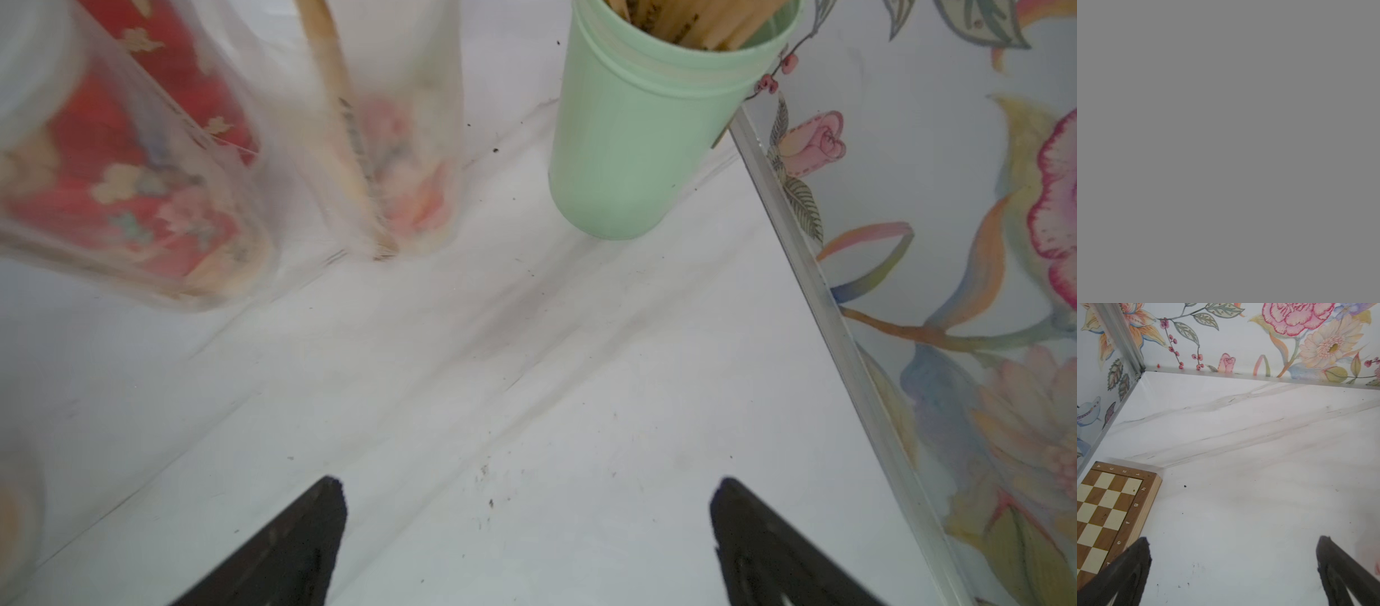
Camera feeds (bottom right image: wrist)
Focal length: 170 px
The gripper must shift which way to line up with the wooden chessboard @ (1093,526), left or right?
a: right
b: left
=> b
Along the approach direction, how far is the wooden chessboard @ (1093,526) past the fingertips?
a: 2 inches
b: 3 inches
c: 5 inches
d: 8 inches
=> c
